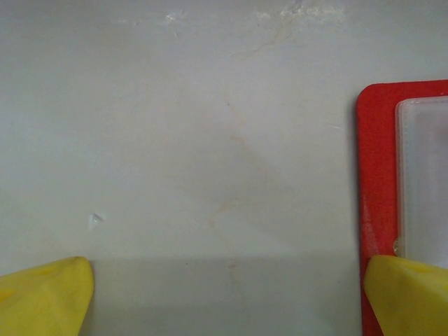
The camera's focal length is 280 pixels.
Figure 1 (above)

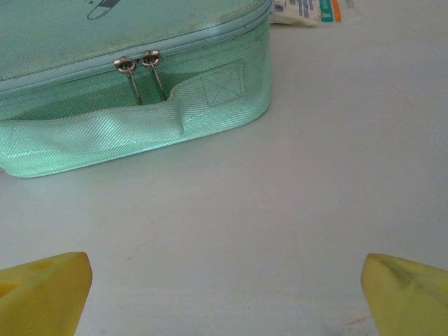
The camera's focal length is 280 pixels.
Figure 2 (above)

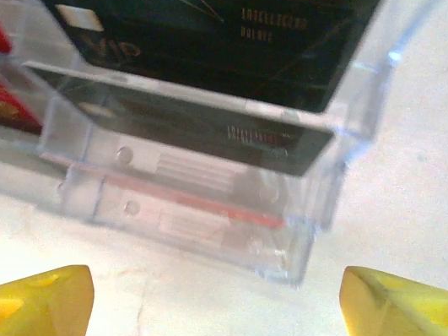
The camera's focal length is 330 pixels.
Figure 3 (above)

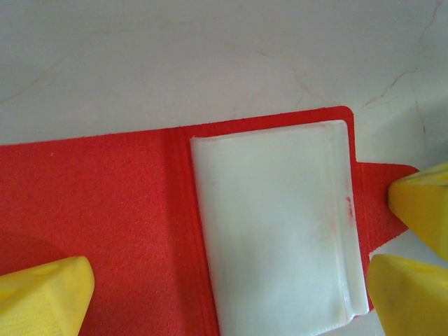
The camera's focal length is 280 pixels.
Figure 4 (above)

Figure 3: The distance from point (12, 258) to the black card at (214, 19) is 16.1 centimetres.
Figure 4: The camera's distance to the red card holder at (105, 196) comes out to 10.6 centimetres.
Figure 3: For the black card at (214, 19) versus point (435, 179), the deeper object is point (435, 179).
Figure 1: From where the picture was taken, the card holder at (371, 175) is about 8.9 centimetres away.
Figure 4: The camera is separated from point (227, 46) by 12.0 centimetres.
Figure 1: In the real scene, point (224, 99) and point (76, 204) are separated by 6.2 centimetres, point to point.
